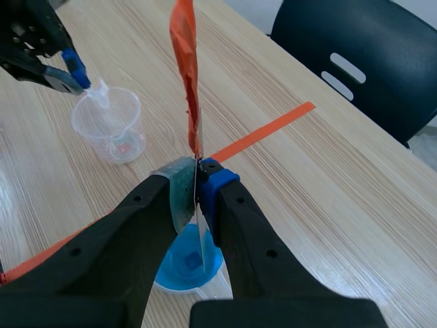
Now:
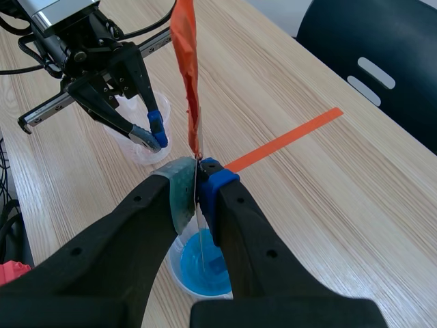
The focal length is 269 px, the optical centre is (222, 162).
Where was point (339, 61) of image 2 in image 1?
[312, 57]
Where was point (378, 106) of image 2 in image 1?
[351, 100]
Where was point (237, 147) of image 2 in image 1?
[211, 144]
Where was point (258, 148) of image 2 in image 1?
[232, 144]
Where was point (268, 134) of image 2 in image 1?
[242, 129]
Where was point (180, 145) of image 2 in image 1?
[154, 143]
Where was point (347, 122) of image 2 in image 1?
[319, 116]
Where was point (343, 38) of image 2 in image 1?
[315, 35]
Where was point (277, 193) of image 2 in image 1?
[252, 187]
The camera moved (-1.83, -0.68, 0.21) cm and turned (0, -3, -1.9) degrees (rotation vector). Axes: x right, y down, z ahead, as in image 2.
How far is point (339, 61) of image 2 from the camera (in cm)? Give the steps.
Same point in image 1: (312, 57)
Lens distortion: small
With the camera's turn undone = (312, 57) rotated by (0, 3, 1.9) degrees = (331, 58)
Shift in x = 331 - 339 = -8 px, too small to triangulate
Depth ≈ 66.5 cm
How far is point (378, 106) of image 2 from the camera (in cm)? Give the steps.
Same point in image 1: (351, 100)
Lens distortion: small
With the camera's turn undone = (351, 100) rotated by (0, 3, 1.9) degrees = (371, 103)
Shift in x = 371 - 378 = -7 px, too small to triangulate
Depth ≈ 64.3 cm
